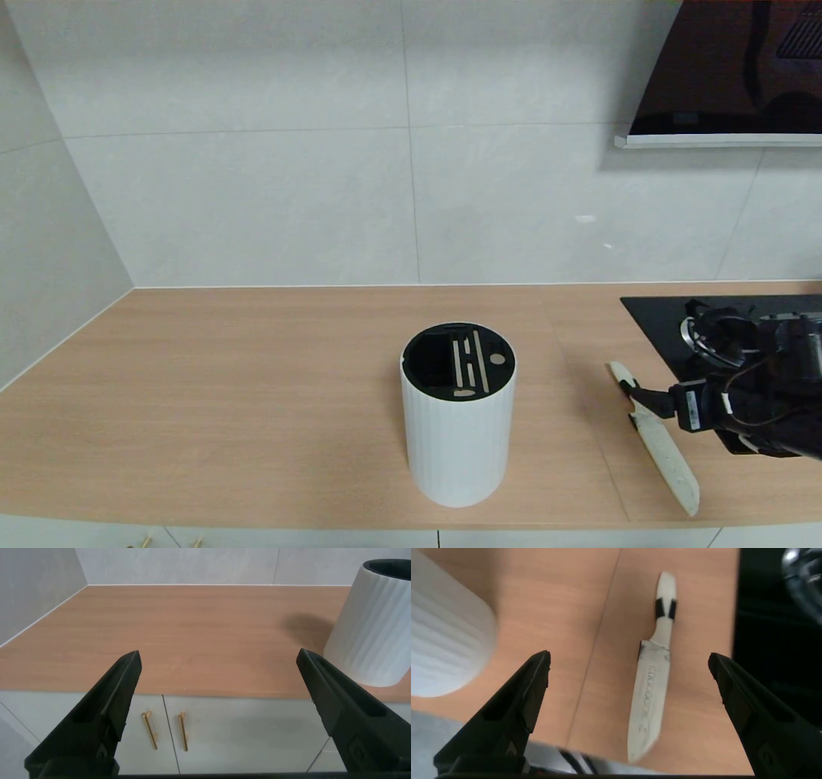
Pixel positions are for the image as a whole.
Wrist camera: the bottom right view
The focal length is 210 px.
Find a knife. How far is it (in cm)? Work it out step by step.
Location: (654, 676)
Opposite edges: (639, 759), (667, 573)
Size in pixels = √((667 − 639)² + (759 − 573)²) = 188 px
Real size ≈ 28.0 cm
Depth = focal length × real size ÷ size in pixels = 210 × 28.0 ÷ 188 = 31.3 cm
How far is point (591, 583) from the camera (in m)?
0.347
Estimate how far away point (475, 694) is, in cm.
29.6
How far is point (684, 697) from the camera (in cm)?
29.0
